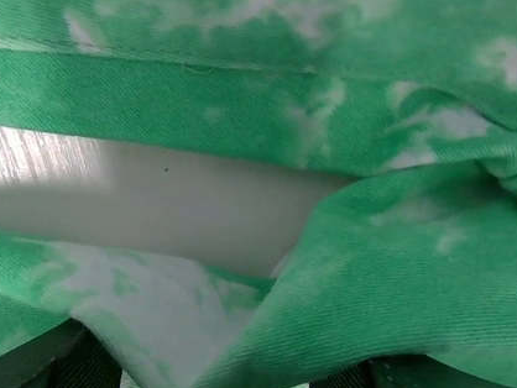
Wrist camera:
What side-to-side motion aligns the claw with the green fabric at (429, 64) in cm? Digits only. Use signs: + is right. +4.9
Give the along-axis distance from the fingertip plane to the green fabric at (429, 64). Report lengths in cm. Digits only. 1.5
